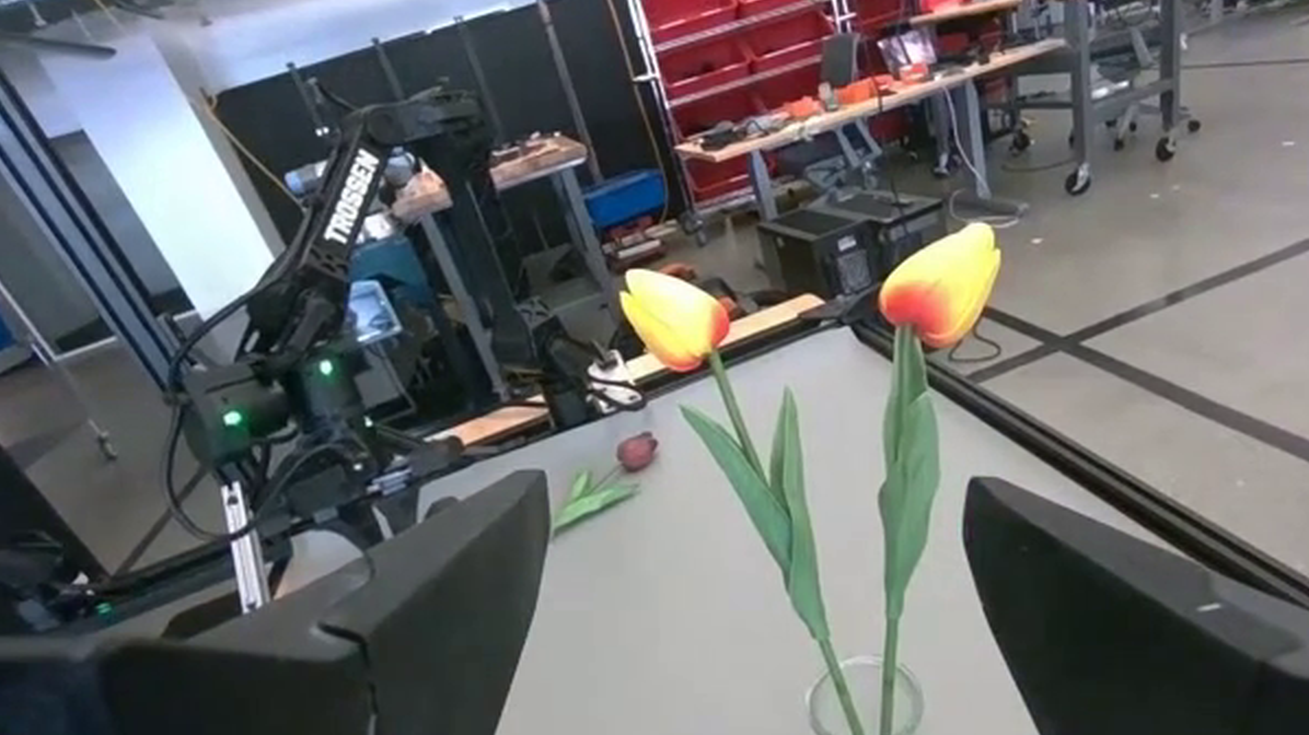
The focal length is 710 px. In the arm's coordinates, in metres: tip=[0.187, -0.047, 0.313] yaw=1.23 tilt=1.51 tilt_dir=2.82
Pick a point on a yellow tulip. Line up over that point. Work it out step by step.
Yellow tulip: at (677, 316)
Going straight down, the gripper lands: below the picture
Offset right in the picture ~ -0.029 m
Offset up in the picture ~ 0.177 m
Picture right, in the arm's axes = (cos(yaw), sin(yaw)) = (cos(1.23), sin(1.23)) = (0.334, 0.942)
Picture up, in the arm's axes = (-sin(yaw), cos(yaw)) = (-0.942, 0.334)
Move = offset right * picture right + offset up * picture up = -0.029 * (0.334, 0.942) + 0.177 * (-0.942, 0.334) = (-0.176, 0.032) m
Target = tip + move = (0.187, -0.047) + (-0.176, 0.032) = (0.011, -0.015) m
Distance to move = sqrt((-0.176)**2 + 0.032**2) = 0.179 m
Lined up before moving (within 0.02 m)? 0.179 >= 0.02, so no
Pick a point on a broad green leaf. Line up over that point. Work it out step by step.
Broad green leaf: at (765, 508)
Going straight down, the gripper lands: below the picture
Offset right in the picture ~ -0.017 m
Offset up in the picture ~ 0.149 m
Picture right, in the arm's axes = (cos(yaw), sin(yaw)) = (cos(1.23), sin(1.23)) = (0.334, 0.942)
Picture up, in the arm's axes = (-sin(yaw), cos(yaw)) = (-0.942, 0.334)
Move = offset right * picture right + offset up * picture up = -0.017 * (0.334, 0.942) + 0.149 * (-0.942, 0.334) = (-0.146, 0.034) m
Target = tip + move = (0.187, -0.047) + (-0.146, 0.034) = (0.041, -0.013) m
Distance to move = sqrt((-0.146)**2 + 0.034**2) = 0.150 m
Lined up before moving (within 0.02 m)? 0.150 >= 0.02, so no
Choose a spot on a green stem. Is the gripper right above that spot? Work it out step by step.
Green stem: at (716, 362)
Going straight down, the gripper lands: below the picture
Offset right in the picture ~ -0.020 m
Offset up in the picture ~ 0.178 m
Picture right, in the arm's axes = (cos(yaw), sin(yaw)) = (cos(1.23), sin(1.23)) = (0.334, 0.942)
Picture up, in the arm's axes = (-sin(yaw), cos(yaw)) = (-0.942, 0.334)
Move = offset right * picture right + offset up * picture up = -0.020 * (0.334, 0.942) + 0.178 * (-0.942, 0.334) = (-0.174, 0.041) m
Target = tip + move = (0.187, -0.047) + (-0.174, 0.041) = (0.013, -0.006) m
Distance to move = sqrt((-0.174)**2 + 0.041**2) = 0.179 m
Lined up (within 0.02 m)? 0.179 >= 0.02, so no
